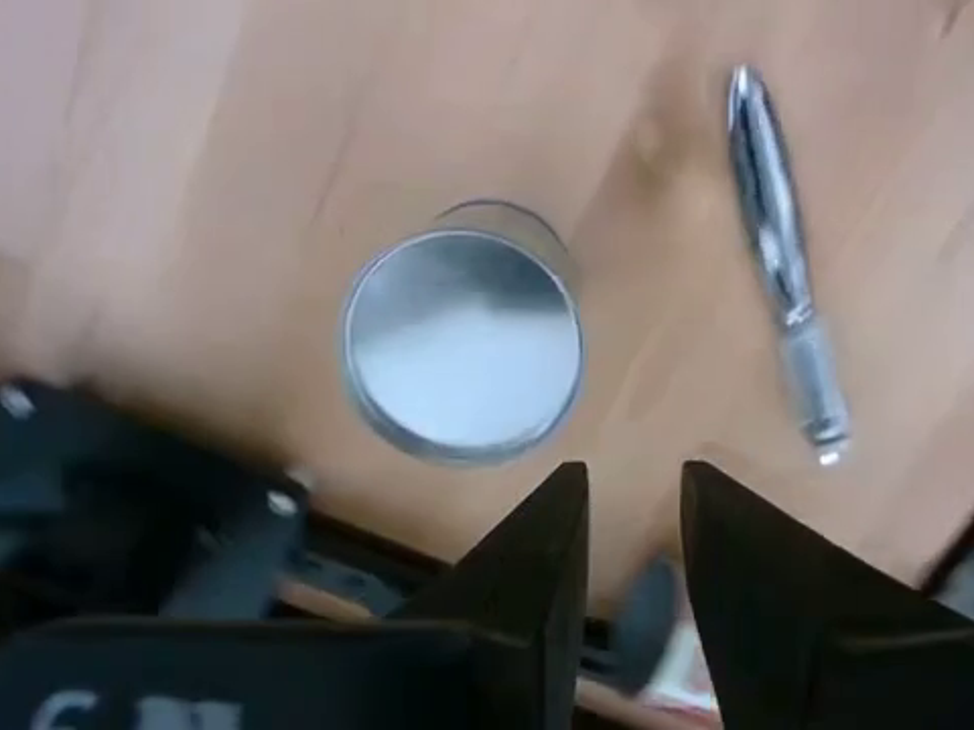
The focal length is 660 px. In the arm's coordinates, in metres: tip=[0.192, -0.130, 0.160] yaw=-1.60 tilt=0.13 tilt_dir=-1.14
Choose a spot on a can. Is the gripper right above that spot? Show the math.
Can: pixel (463, 323)
Where the gripper would land: (575, 358)
Error right in the picture ~ -0.030 m
Error up in the picture ~ 0.011 m
Picture right, in the arm's axes = (cos(yaw), sin(yaw)) = (cos(-1.60), sin(-1.60)) = (-0.029, -1.000)
Picture up, in the arm's axes = (-sin(yaw), cos(yaw)) = (1.000, -0.029)
Move = error right * picture right + error up * picture up = -0.030 * (-0.029, -1.000) + 0.011 * (1.000, -0.029) = (0.012, 0.030) m
Target = tip + move = (0.192, -0.130) + (0.012, 0.030) = (0.204, -0.100) m
Length of the move = sqrt(0.012**2 + 0.030**2) = 0.032 m
Lined up (within 0.02 m)? 0.032 >= 0.02, so no
